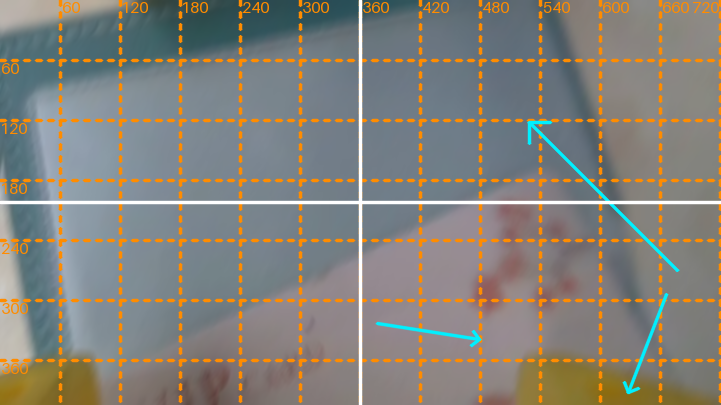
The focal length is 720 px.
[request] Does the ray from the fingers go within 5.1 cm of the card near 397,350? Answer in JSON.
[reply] {"answer": true}
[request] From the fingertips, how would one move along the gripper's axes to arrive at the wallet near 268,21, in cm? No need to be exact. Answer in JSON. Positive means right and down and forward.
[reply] {"right_cm": -1, "down_cm": -3, "forward_cm": 7}
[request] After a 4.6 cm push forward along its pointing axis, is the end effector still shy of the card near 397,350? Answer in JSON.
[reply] {"answer": false}
